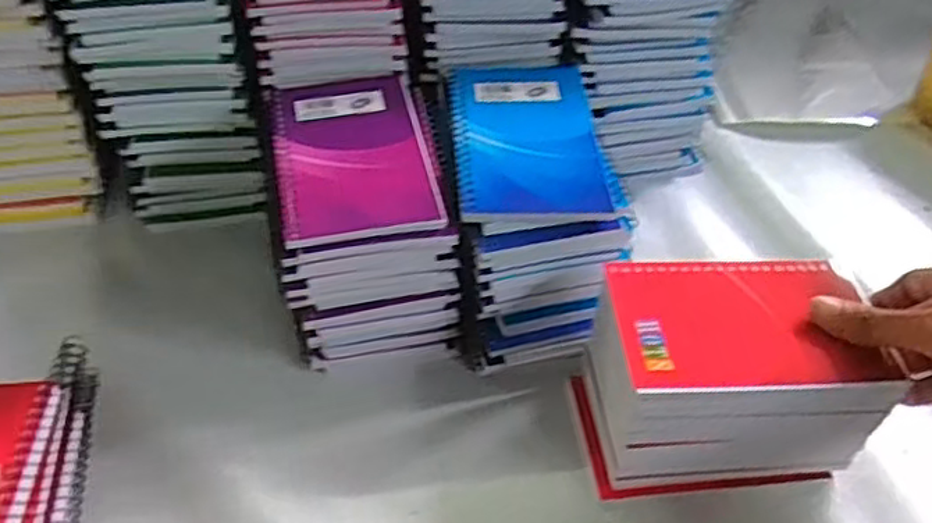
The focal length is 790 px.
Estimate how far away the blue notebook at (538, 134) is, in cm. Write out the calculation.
Edge pixels: (457, 199), (628, 201)
True span ≈ 9.9 cm
Apparent span = √((628 − 457)² + (201 − 199)²) = 171 px
Distance from the camera = focal length × true span / apparent span = 790 × 9.9 / 171 = 45.7 cm
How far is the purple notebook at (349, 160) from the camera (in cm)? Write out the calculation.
Edge pixels: (275, 174), (433, 153)
True span ≈ 8.9 cm
Apparent span = √((433 − 275)² + (174 − 153)²) = 159 px
Distance from the camera = focal length × true span / apparent span = 790 × 8.9 / 159 = 44.2 cm
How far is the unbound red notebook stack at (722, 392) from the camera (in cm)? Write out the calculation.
Edge pixels: (571, 381), (913, 383)
True span ≈ 18.2 cm
Apparent span = √((913 − 571)² + (383 − 381)²) = 342 px
Distance from the camera = focal length × true span / apparent span = 790 × 18.2 / 342 = 42.0 cm
